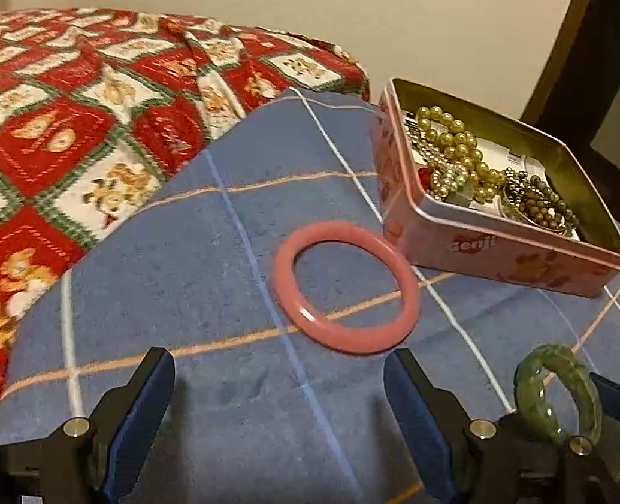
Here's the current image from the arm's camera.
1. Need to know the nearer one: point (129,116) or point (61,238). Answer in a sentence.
Point (61,238) is in front.
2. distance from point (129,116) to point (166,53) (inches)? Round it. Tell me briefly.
~6 in
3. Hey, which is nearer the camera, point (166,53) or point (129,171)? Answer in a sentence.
The closer one is point (129,171).
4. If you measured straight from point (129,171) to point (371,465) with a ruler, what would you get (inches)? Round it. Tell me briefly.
~9 in
